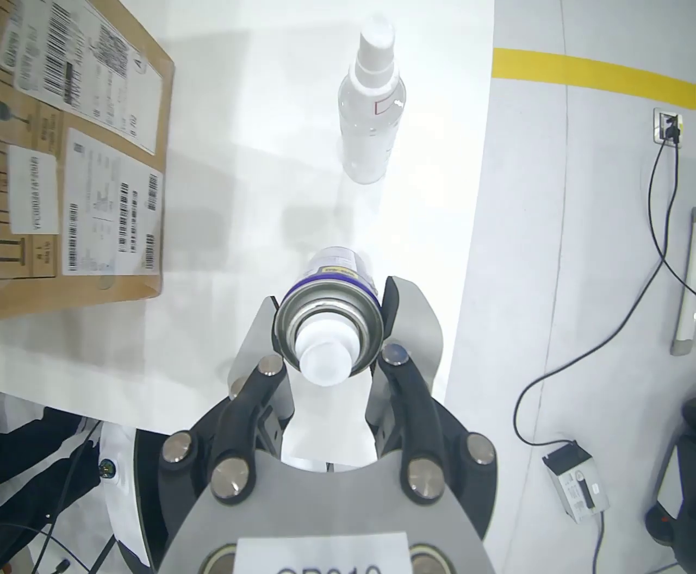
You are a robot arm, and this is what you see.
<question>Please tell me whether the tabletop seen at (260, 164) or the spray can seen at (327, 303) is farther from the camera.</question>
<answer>The tabletop.</answer>
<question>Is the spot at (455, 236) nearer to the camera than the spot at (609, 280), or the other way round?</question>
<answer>The spot at (455, 236).</answer>
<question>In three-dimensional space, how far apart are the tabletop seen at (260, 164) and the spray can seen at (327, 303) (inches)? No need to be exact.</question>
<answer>~8 in.</answer>
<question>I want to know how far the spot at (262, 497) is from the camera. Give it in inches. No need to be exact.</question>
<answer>~2 in.</answer>
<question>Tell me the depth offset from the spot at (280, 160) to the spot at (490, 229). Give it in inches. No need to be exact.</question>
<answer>~21 in.</answer>
